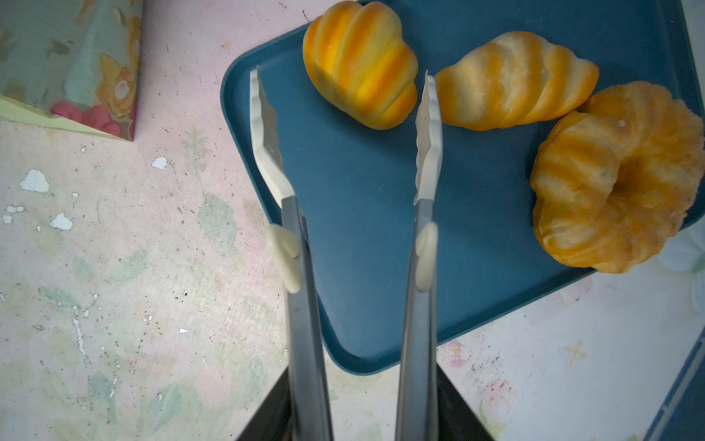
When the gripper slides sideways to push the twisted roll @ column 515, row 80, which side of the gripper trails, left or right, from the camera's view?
Left.
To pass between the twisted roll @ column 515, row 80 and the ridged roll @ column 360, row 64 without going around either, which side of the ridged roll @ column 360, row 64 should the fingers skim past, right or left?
Right.
